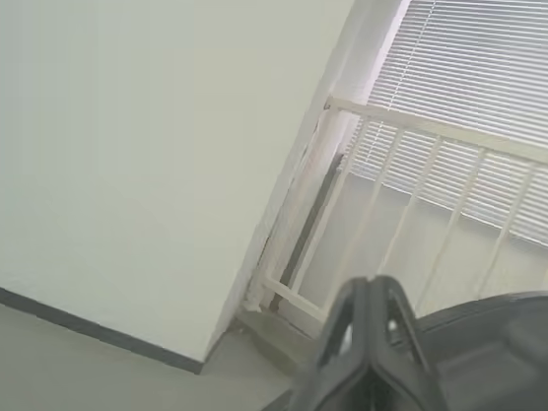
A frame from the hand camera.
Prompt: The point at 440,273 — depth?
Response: 1.35 metres

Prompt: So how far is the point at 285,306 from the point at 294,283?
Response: 0.09 metres

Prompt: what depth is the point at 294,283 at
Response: 1.75 metres

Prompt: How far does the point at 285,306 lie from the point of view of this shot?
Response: 1.75 metres

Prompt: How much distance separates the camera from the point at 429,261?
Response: 1.39 metres

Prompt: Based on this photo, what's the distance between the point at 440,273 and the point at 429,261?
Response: 0.06 metres

